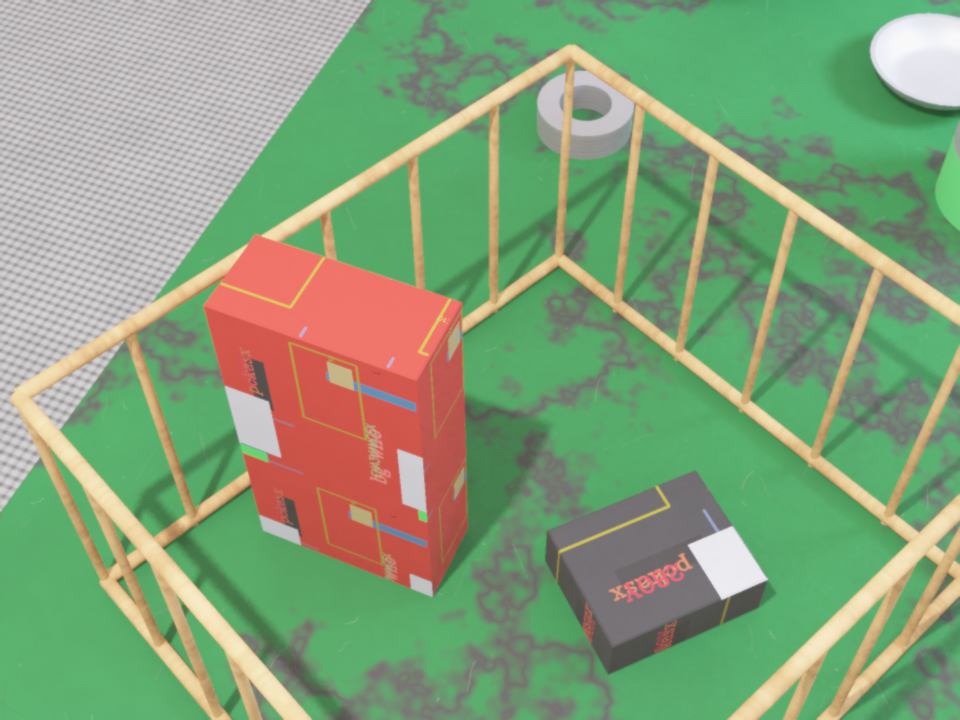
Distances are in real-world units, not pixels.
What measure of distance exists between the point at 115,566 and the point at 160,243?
1.00 m

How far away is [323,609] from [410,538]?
66 mm

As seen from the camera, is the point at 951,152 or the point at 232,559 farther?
the point at 951,152

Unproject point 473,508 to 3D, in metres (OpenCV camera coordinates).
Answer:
(-0.003, 0.073, 0.659)

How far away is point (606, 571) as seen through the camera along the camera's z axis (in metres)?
0.60

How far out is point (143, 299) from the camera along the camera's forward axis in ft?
5.04

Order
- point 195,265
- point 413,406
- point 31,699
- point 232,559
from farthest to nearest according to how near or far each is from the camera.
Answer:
point 195,265 > point 232,559 > point 31,699 > point 413,406

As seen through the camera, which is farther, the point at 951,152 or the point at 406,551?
the point at 951,152

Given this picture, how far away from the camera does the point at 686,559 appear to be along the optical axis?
1.992 ft

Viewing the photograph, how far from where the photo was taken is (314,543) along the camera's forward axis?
638 millimetres

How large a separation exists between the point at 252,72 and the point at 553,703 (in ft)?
4.37

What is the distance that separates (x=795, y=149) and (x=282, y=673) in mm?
438

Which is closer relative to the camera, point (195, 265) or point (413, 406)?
point (413, 406)

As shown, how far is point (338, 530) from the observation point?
2.022ft

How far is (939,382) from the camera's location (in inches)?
27.69

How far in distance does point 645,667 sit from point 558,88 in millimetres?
370

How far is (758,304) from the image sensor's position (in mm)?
736

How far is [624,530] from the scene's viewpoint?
0.62 m

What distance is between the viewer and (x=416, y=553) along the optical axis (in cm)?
60.1

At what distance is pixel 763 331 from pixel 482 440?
151mm

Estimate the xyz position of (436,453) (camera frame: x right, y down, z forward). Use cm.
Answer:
(-1.8, 3.8, 55.2)

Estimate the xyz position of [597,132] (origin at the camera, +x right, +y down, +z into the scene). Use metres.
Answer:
(0.069, -0.134, 0.793)

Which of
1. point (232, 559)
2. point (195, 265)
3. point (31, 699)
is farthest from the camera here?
point (195, 265)
